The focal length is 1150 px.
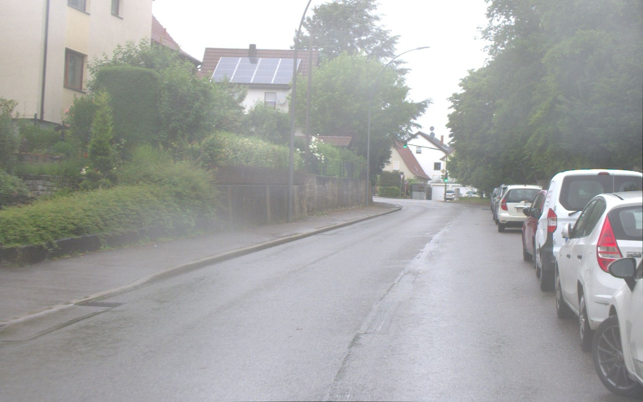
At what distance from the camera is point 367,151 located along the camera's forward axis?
72.4 m

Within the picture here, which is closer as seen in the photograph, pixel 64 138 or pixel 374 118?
pixel 64 138

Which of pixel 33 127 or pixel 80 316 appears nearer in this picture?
pixel 80 316

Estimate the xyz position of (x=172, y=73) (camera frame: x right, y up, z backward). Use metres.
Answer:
(-4.79, 3.98, -37.33)

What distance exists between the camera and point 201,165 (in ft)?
101

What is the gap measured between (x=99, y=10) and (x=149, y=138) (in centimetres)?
1185

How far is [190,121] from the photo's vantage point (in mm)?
31403

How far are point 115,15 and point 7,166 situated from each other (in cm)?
1933

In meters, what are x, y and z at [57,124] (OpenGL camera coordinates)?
(-8.90, 2.43, -39.01)

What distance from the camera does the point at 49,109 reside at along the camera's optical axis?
1507 inches

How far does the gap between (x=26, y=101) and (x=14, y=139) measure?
40.2 feet

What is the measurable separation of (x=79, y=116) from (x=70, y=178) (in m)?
10.9

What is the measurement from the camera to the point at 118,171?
84.1 ft

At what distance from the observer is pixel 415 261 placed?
23.6 meters

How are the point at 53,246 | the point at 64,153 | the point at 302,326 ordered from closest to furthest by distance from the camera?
the point at 302,326
the point at 53,246
the point at 64,153

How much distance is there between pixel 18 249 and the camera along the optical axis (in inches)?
702

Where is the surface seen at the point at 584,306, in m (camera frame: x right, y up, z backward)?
(2.54, -1.04, -11.00)

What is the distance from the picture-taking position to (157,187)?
27.1 m

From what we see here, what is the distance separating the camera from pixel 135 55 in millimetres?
38831

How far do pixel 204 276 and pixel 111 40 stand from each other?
25173mm

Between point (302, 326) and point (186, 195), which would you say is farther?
point (186, 195)

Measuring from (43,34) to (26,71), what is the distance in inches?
53.8

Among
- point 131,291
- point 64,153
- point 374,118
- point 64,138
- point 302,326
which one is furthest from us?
point 374,118
